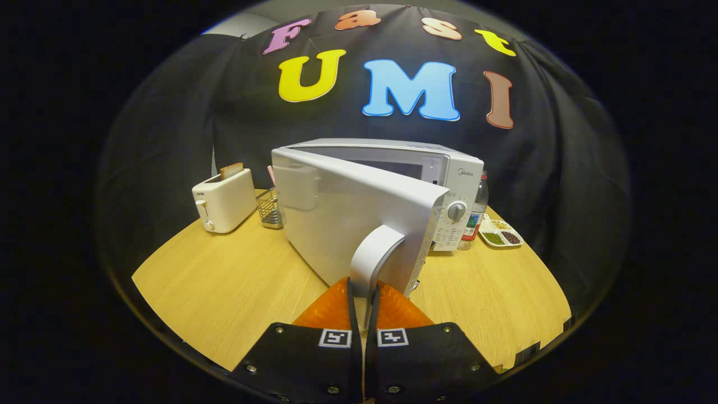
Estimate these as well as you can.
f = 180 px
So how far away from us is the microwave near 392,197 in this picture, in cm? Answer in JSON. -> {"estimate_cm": 12.4}
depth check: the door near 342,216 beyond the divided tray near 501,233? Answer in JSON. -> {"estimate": false}
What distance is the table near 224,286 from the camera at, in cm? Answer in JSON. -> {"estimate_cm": 26.2}
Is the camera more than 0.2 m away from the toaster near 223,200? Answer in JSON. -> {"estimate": true}
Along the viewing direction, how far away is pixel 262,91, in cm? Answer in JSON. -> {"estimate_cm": 55.2}
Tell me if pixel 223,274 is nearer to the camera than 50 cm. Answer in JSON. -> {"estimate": true}
